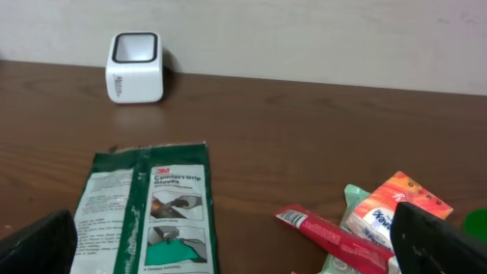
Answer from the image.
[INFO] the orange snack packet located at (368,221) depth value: 10.0 in
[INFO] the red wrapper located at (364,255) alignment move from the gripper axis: 4.2 in right, then 5.0 in down
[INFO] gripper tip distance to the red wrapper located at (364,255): 7.7 in
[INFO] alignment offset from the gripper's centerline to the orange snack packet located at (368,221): 4.5 in right, then 4.3 in down
